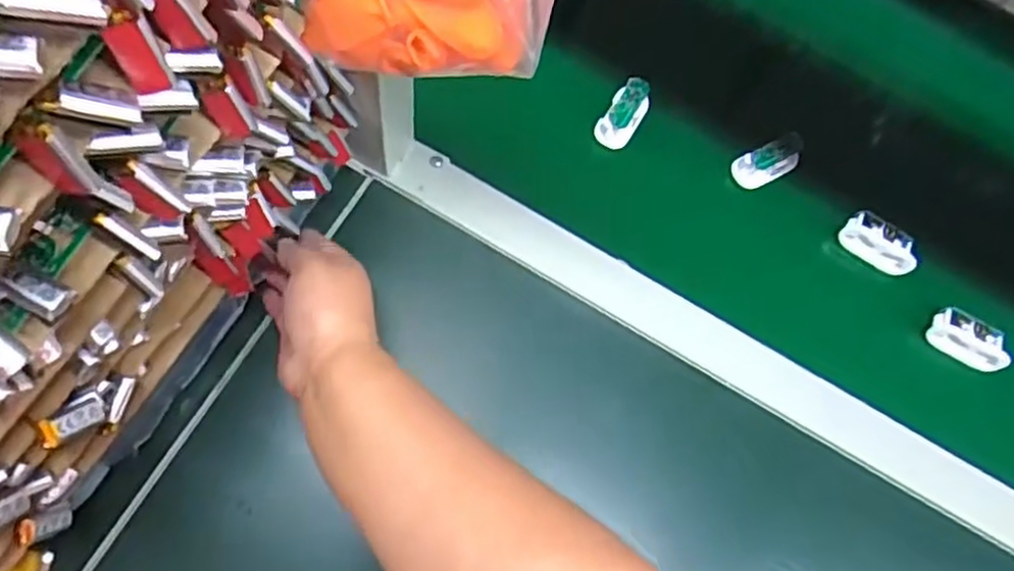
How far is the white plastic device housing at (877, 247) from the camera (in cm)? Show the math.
Edge pixels: (845, 222), (916, 267)
Actual size ~ 6.5 cm
Size in the image = sqrt((916 - 845)**2 + (267 - 222)**2) = 84 px
Focal length ~ 720 px
Distance = focal length * actual size / size in the image = 720 * 6.5 / 84 = 55.7 cm
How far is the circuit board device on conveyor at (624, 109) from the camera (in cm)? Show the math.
Edge pixels: (645, 80), (603, 146)
Actual size ~ 6.2 cm
Size in the image = sqrt((645 - 603)**2 + (146 - 80)**2) = 78 px
Distance = focal length * actual size / size in the image = 720 * 6.2 / 78 = 57.2 cm
